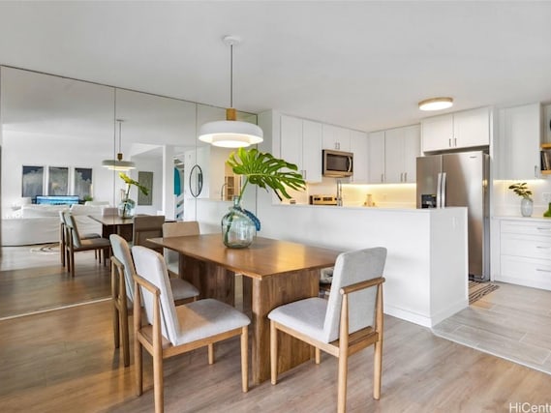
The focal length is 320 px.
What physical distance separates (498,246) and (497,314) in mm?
1563

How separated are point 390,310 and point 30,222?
150 inches

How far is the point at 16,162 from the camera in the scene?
3118 mm

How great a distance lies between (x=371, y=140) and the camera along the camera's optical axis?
5.91 m

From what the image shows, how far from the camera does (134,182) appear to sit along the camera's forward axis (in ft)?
12.4

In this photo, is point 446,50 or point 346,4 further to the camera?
point 446,50

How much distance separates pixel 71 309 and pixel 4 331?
1.83 ft

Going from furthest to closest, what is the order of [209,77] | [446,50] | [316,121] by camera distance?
[316,121] → [209,77] → [446,50]

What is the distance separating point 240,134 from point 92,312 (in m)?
2.28

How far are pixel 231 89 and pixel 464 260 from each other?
307 cm

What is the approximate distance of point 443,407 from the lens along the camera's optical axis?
1717 mm

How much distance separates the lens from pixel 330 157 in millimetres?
5240

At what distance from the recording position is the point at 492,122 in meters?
4.15

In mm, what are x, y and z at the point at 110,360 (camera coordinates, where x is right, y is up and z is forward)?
(-1139, -1066, 2210)

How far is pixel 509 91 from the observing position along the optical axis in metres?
3.60

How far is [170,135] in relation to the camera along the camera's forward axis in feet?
13.7

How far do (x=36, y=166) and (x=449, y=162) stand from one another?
16.5 ft

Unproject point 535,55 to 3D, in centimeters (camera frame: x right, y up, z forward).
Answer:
(222, 129, 268)

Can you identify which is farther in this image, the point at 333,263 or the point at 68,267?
the point at 68,267

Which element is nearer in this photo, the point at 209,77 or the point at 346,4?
the point at 346,4

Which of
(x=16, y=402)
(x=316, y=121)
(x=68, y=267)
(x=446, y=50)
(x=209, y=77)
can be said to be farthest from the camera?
(x=316, y=121)

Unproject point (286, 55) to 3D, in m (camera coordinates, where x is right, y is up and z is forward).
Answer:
(0.09, 1.28, 2.68)

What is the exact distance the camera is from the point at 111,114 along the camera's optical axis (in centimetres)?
355
